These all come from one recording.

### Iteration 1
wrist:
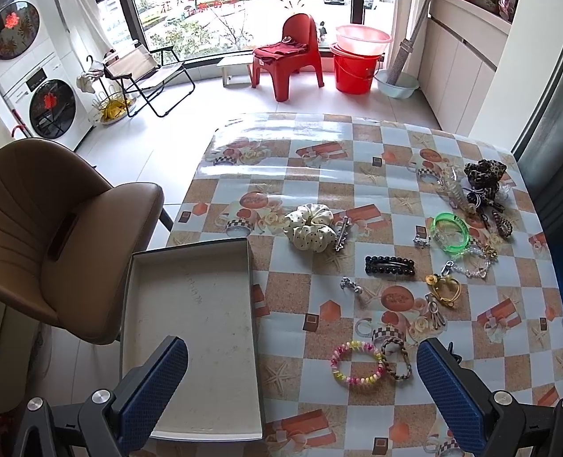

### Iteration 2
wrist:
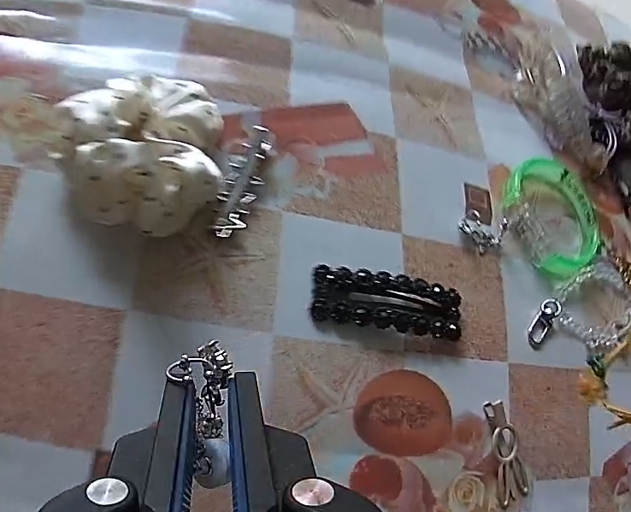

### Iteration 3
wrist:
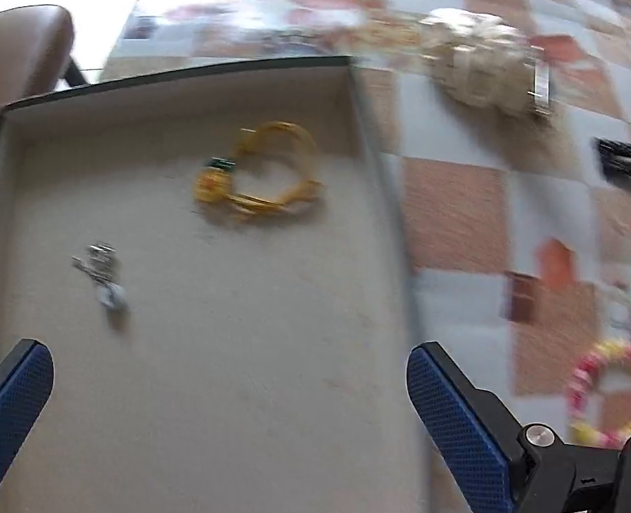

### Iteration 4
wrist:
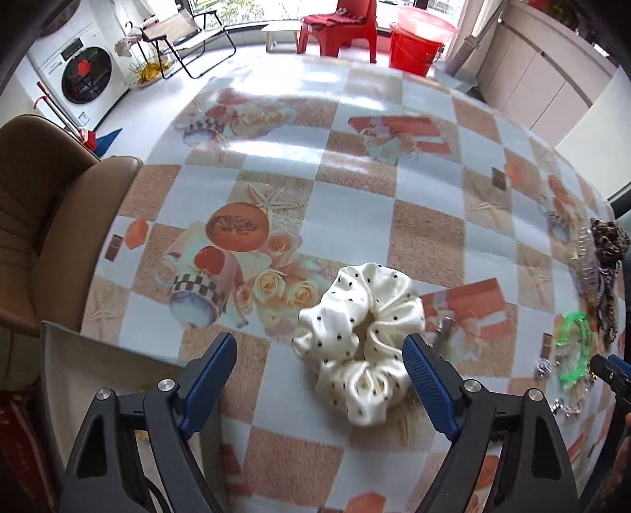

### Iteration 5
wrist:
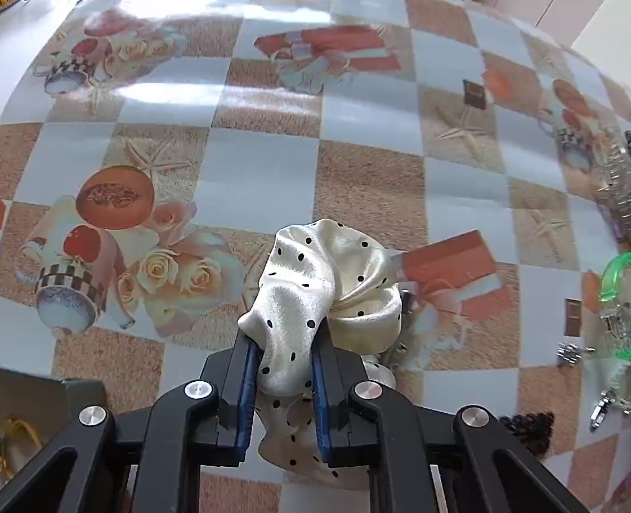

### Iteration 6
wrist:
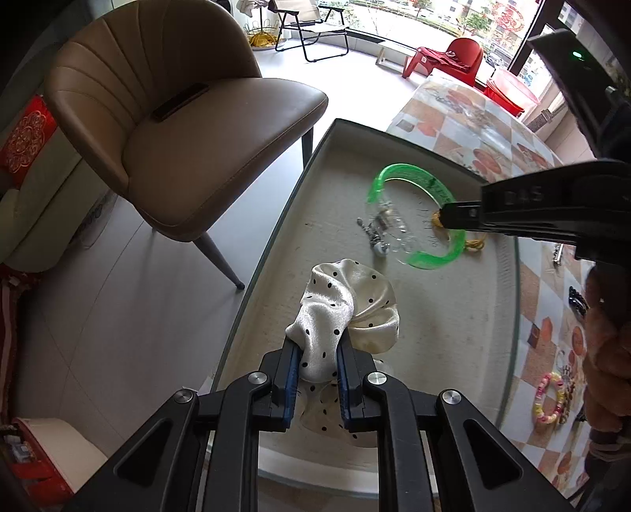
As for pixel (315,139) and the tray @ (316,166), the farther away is pixel (315,139).
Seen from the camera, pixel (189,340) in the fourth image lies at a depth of 0.155 m.
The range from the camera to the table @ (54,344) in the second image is 0.204 m.
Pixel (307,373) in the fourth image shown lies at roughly 0.151 m from the camera.
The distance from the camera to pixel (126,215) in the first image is 0.694 m.
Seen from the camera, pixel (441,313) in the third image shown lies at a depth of 0.208 m.
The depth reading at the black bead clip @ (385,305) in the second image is 0.255 m.
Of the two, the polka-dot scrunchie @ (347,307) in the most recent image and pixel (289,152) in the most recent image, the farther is pixel (289,152) in the most recent image.
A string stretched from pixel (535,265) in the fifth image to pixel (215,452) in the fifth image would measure 0.215 m.
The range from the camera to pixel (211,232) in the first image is 0.477 m.
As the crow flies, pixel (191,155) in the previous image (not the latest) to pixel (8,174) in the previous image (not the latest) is 0.144 m.
